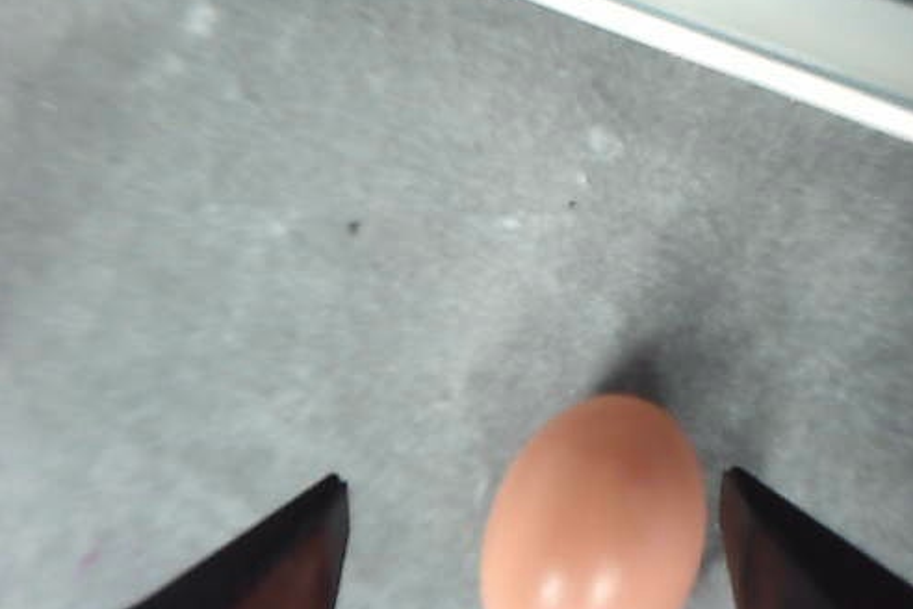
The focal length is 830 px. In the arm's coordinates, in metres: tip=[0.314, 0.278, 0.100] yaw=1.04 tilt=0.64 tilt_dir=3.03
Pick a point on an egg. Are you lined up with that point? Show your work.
Egg: at (592, 539)
Going straight down, the gripper lands at: (590, 495)
Gap right in the image ≈ 0.001 m
Gap up in the image ≈ -0.008 m
Image right, in the arm's axes = (cos(yaw), sin(yaw)) = (cos(1.04), sin(1.04)) = (0.506, 0.862)
Image up, in the arm's axes = (-sin(yaw), cos(yaw)) = (-0.862, 0.506)
Move = gap right × image right + gap up × image up = 0.001 × (0.506, 0.862) + (-0.008) × (-0.862, 0.506) = (0.007, -0.003) m
Target = tip + move = (0.314, 0.278) + (0.007, -0.003) = (0.321, 0.275) m
Distance to move = √(0.007² + (-0.003)²) = 0.008 m
Lined up (within 0.02 m)? 0.008 < 0.02, so yes
